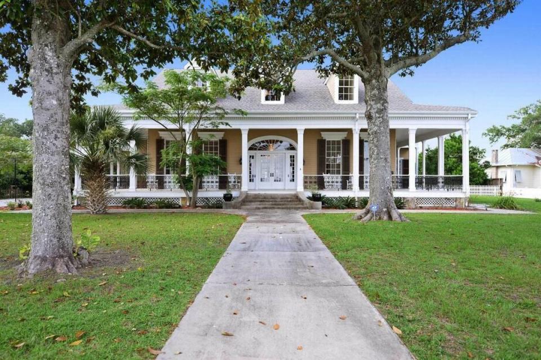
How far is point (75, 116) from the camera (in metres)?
11.6

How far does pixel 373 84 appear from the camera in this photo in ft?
36.1

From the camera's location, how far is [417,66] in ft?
40.6

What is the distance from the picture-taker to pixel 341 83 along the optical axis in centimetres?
1791

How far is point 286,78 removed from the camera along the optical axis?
10.6m

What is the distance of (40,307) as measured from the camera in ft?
11.9

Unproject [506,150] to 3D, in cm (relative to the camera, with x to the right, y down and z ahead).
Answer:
(2584, -327, 3734)

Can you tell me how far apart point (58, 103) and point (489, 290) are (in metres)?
6.44

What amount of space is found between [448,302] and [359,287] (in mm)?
1043

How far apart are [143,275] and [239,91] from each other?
7393 millimetres

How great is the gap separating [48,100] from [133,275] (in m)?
2.83

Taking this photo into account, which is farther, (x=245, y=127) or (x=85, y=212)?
(x=245, y=127)

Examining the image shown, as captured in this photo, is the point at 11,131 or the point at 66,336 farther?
the point at 11,131

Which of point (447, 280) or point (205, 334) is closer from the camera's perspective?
point (205, 334)

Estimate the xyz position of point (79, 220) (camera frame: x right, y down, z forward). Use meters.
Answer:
(-6.24, 1.31, 11.15)

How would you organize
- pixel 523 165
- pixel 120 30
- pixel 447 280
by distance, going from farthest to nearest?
pixel 523 165, pixel 120 30, pixel 447 280

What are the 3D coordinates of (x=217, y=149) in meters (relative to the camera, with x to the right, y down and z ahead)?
(-2.85, -1.64, 18.41)

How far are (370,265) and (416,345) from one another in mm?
2579

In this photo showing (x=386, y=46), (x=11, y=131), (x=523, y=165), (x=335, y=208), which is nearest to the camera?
(x=386, y=46)

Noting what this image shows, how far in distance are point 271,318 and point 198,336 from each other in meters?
0.78

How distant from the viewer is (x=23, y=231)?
8539 millimetres

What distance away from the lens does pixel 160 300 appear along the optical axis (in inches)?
152

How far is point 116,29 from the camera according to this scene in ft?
20.2
